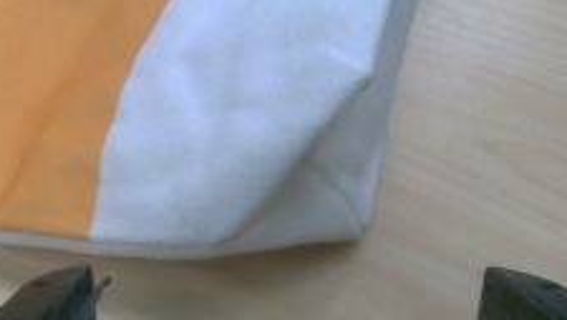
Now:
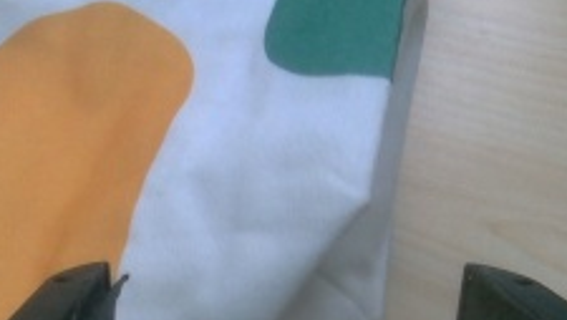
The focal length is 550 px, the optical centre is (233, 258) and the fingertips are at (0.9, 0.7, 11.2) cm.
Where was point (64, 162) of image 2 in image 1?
[52, 46]
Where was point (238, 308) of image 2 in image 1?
[227, 184]
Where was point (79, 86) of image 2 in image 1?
out of view
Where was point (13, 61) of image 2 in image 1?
out of view
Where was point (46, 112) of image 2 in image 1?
out of view
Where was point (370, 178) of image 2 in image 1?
[375, 52]
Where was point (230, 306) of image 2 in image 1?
[219, 182]
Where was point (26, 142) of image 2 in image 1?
[12, 23]
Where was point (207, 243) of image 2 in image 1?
[199, 120]
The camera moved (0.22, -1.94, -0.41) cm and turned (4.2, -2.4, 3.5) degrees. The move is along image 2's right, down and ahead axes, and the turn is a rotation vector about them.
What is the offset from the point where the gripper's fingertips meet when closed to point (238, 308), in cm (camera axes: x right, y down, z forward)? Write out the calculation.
Match in image 1: (227, 184)
Lens distortion: small
Without the rotation = (227, 184) rotated by (-4.2, 2.4, -3.5) degrees = (247, 224)
Shift in y = 224 - 308 = -84 px
Pixels from centre = 224 - 258 = -34 px
Depth = (focal length × move down - pixels from centre × move ahead) / shift = (550 × (-1.94) - (-34) × (-0.41)) / (-84) = (-1067 - 13.94) / (-84) = -1080.94 / (-84) = 12.9 cm
Right of the camera = (x - centre x) × depth / focal length = (238 - 233) × 12.9 / 550 = 0.1 cm
Down from the camera = (y - centre y) × depth / focal length = (308 - 258) × 12.9 / 550 = 1.2 cm
Offset = (right, down, depth) - fingertips = (0.1, 1.2, 12.9) - (0.9, 0.7, 11.2) = (-0.8, 0.5, 1.7) cm
Between the fingers? maybe
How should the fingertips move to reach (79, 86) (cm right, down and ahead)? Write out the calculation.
Match in image 1: out of view, so can't triangulate
Estimated depth ≈ 23.1 cm
Right of the camera = (x - centre x) × depth / focal length = (79 - 233) × 23.1 / 550 = -6.5 cm
Down from the camera = (y - centre y) × depth / focal length = (86 - 258) × 23.1 / 550 = -7.2 cm
Offset = (right, down, depth) - fingertips = (-6.5, -7.2, 23.1) - (0.9, 0.7, 11.2) = (-7.4, -7.9, 11.9) cm
Between the fingers? no
